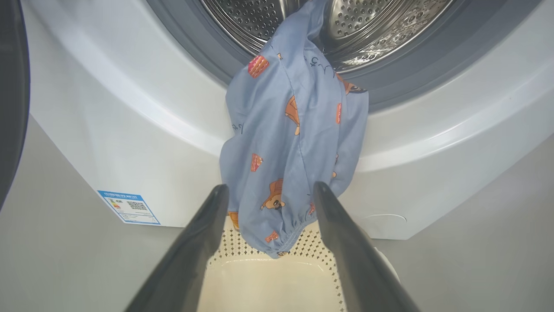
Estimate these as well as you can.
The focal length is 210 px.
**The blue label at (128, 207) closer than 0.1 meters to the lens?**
No

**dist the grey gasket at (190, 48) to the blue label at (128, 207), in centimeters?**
29.6 centimeters

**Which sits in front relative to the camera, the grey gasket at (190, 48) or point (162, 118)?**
The grey gasket at (190, 48)

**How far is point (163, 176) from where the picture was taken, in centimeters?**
27.1 centimeters

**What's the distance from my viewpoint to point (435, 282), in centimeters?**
37.7 centimeters

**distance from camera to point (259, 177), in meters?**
0.199 meters

